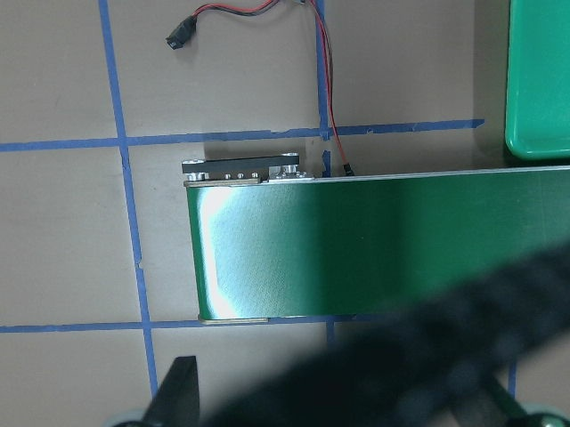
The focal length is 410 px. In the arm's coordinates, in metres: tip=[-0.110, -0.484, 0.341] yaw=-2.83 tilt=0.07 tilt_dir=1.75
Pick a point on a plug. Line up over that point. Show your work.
Plug: at (183, 33)
Going straight down, the gripper lands at: (303, 222)
Error right in the picture ≈ -0.126 m
Error up in the picture ≈ 0.201 m
Picture right, in the arm's axes = (cos(yaw), sin(yaw)) = (cos(-2.83), sin(-2.83)) = (-0.952, -0.307)
Picture up, in the arm's axes = (-sin(yaw), cos(yaw)) = (0.307, -0.952)
Move = error right · picture right + error up · picture up = -0.126 · (-0.952, -0.307) + 0.201 · (0.307, -0.952) = (0.182, -0.153) m
Goal = tip + move = (-0.110, -0.484) + (0.182, -0.153) = (0.072, -0.637) m
Distance to move = √(0.182² + (-0.153)²) = 0.238 m
Lined up before moving (within 0.02 m)? 0.238 ≥ 0.02, so no
